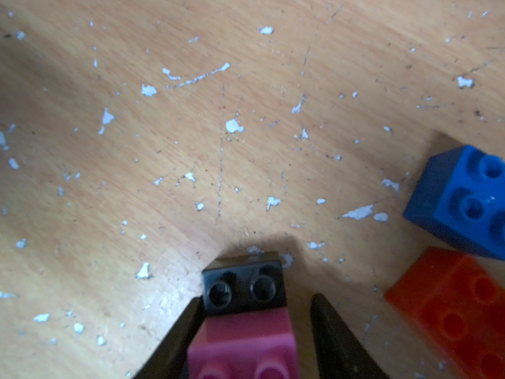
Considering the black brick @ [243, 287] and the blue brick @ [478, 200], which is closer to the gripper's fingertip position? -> black brick
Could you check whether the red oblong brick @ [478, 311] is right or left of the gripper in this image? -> right
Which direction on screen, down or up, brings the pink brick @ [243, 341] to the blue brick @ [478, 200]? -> up
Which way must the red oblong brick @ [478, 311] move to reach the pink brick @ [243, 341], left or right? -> left
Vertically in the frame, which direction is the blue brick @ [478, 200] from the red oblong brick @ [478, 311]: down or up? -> up
